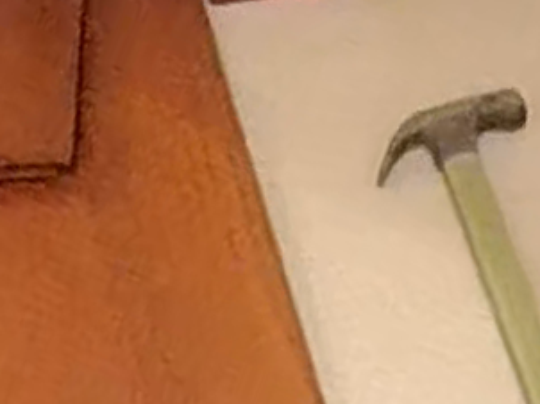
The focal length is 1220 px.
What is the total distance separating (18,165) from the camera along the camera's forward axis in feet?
3.10

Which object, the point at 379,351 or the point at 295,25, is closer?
the point at 379,351

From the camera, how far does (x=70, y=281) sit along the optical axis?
2.998 ft

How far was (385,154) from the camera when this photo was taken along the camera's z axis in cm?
97.0

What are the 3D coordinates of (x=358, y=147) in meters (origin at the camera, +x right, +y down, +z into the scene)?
(0.070, -0.043, 0.974)

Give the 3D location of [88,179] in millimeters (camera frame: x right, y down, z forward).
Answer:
(-142, -17, 950)

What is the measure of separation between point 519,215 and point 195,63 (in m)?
0.29

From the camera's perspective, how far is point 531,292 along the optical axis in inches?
35.97

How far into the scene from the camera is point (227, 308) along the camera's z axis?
35.84 inches

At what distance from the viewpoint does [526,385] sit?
2.890 feet

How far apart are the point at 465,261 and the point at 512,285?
0.04 m

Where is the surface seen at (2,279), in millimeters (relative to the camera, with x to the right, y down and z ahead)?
(-200, 58, 910)

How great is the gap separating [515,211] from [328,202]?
14.3cm

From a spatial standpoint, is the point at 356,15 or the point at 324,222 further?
the point at 356,15

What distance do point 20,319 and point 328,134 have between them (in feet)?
0.93

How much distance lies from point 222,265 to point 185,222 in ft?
0.15

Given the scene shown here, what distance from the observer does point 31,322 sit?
89.7 cm

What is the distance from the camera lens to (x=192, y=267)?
0.93 metres

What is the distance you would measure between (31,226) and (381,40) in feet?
1.08

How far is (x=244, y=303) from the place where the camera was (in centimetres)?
91.1
